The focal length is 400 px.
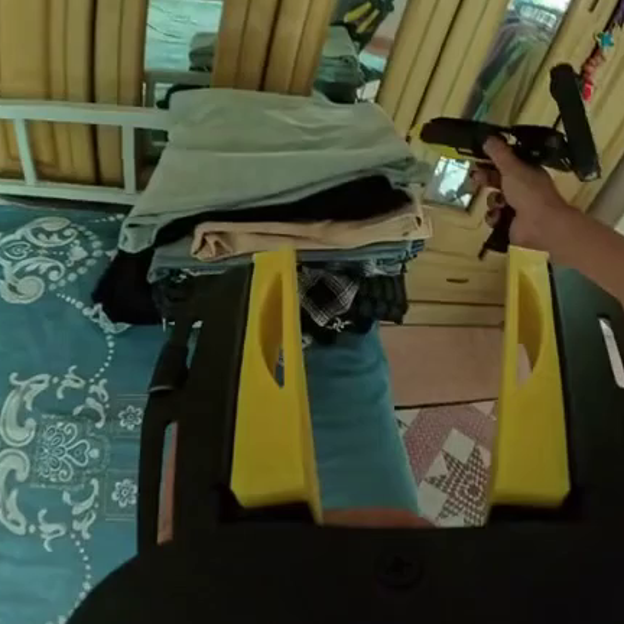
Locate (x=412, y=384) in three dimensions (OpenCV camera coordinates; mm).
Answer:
(461, 348, 1860)

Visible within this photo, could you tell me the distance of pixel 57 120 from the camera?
1015mm

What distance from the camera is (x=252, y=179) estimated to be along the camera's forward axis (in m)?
0.808

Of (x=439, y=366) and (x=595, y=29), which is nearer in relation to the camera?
(x=595, y=29)

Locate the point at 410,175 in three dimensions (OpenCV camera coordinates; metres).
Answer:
(0.224, -0.317, 0.888)

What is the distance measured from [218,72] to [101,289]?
26.61 inches

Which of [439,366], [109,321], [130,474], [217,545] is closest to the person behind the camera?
[217,545]

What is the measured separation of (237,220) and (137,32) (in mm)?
698

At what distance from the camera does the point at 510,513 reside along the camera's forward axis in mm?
60

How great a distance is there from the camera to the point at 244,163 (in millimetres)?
824

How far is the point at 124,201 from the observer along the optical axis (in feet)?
3.864

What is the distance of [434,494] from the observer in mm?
1585

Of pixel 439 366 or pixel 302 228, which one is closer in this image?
pixel 302 228

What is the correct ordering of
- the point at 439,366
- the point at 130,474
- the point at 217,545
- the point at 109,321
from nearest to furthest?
the point at 217,545 → the point at 130,474 → the point at 109,321 → the point at 439,366

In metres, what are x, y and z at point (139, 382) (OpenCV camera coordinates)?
(-0.399, 0.163, 0.904)

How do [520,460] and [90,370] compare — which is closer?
[520,460]

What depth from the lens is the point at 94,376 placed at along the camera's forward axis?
885mm

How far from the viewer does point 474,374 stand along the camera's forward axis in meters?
1.949

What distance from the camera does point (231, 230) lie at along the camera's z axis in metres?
0.821

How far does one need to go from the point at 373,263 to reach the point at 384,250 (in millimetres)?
48

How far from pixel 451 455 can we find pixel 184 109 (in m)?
1.690

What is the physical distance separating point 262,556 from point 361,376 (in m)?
1.077

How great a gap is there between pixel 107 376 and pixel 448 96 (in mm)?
1389
